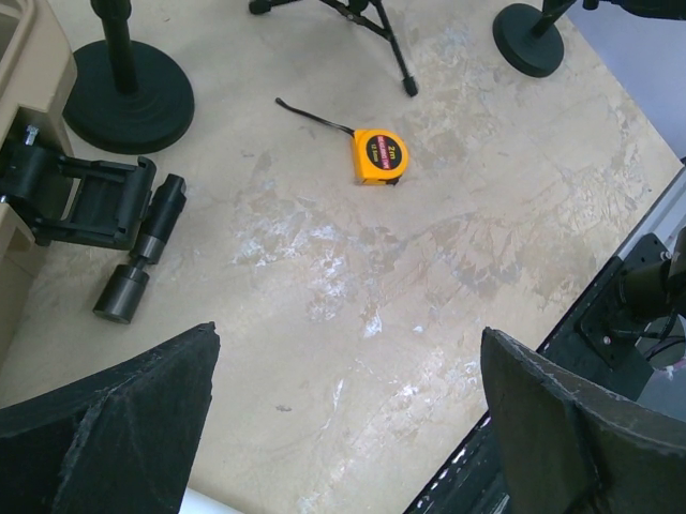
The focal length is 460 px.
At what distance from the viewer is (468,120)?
0.55m

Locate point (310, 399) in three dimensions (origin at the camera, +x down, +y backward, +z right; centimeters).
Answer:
(12.5, -40.4, -2.8)

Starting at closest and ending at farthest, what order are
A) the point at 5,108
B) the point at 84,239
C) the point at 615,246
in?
the point at 5,108
the point at 84,239
the point at 615,246

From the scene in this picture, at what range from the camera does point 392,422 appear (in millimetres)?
419

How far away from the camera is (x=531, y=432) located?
10.0 cm

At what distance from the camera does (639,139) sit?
0.64 meters

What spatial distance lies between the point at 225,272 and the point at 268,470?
0.17 metres

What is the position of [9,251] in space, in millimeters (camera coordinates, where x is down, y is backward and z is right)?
(-3, -276, -192)

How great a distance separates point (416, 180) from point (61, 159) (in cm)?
33.4

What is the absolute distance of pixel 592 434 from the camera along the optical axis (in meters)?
0.07

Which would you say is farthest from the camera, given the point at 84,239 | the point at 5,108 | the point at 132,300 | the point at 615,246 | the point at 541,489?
the point at 615,246

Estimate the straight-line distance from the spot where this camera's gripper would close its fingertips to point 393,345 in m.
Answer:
0.30

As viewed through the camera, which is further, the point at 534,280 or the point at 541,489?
the point at 534,280

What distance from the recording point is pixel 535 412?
0.321 ft

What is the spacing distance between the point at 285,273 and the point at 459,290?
18.3cm

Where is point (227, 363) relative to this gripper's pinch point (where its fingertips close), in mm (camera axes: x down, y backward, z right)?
(64, -244, -98)

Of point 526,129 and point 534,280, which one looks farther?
point 526,129

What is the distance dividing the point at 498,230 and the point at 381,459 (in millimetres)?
278

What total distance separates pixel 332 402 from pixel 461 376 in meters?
0.14

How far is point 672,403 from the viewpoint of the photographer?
0.52 m

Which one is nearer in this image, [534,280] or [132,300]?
[132,300]

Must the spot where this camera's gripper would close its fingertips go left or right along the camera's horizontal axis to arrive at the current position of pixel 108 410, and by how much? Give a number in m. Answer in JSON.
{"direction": "left", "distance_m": 0.045}

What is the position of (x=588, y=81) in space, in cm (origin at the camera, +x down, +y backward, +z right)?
(-25.3, -64.0, 35.6)

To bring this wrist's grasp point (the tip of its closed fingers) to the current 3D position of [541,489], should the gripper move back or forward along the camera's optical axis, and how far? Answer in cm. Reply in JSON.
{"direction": "back", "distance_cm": 5.5}

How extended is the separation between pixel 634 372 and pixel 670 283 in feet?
0.39

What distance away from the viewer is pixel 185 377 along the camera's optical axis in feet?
0.40

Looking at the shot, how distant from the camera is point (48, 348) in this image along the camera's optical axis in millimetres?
358
